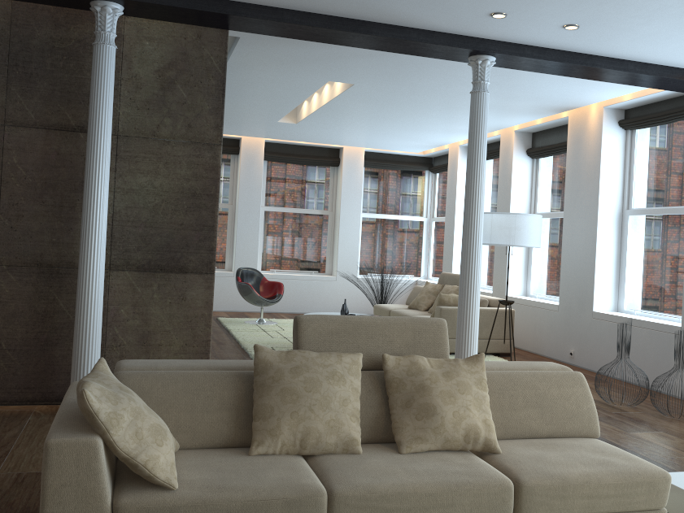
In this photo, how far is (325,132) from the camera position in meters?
11.3

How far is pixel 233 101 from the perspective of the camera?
9.07 m

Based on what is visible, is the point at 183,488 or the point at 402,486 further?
the point at 402,486

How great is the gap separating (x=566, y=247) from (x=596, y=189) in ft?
2.84

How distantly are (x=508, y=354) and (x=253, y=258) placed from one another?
5.23 meters

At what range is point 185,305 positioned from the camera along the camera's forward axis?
558 centimetres

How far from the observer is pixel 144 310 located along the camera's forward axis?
5.50 metres

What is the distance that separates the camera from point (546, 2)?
4.80 meters

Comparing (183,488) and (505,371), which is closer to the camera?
(183,488)

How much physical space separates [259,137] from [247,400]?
968 cm

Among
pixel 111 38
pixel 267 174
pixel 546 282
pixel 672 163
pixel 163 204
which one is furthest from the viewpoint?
pixel 267 174

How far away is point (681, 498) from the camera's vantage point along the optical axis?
3531 millimetres

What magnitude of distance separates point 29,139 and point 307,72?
2963 mm

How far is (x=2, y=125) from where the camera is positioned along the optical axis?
17.0 feet

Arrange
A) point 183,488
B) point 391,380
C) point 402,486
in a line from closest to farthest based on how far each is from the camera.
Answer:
1. point 183,488
2. point 402,486
3. point 391,380

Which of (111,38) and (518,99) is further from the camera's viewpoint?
(518,99)

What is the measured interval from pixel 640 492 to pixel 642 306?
5.14 m

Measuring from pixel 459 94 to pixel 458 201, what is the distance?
13.5ft

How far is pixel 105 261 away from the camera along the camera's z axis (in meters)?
5.41

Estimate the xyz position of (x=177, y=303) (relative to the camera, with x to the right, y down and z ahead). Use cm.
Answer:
(-125, 36, 556)

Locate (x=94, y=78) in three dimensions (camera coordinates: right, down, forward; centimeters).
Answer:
(-174, -125, 508)

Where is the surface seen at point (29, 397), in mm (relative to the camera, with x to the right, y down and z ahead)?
(-2255, 1014, 5307)

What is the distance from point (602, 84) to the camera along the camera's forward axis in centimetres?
702
